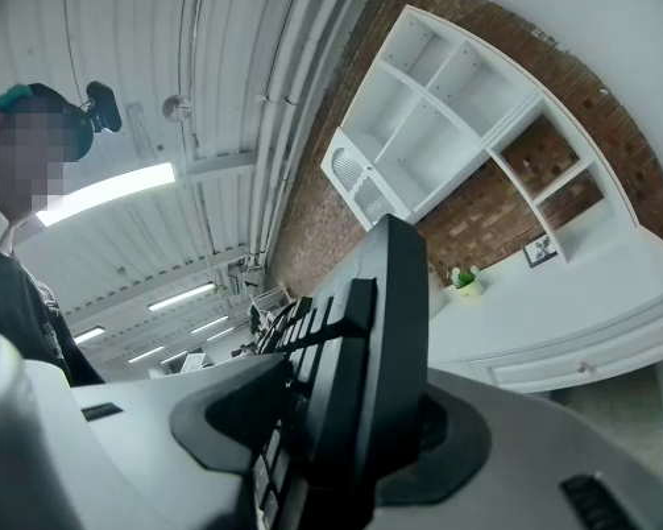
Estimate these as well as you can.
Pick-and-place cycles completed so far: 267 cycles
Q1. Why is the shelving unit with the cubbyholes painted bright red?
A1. It isn't red; it's white.

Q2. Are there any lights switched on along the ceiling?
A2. Yes, several are lit.

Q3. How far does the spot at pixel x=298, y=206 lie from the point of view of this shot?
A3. about 2.32 m

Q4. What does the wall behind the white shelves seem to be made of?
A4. It seems to be made of brick.

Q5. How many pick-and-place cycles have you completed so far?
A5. 267 cycles.

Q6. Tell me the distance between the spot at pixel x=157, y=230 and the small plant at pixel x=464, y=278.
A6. about 3.17 m

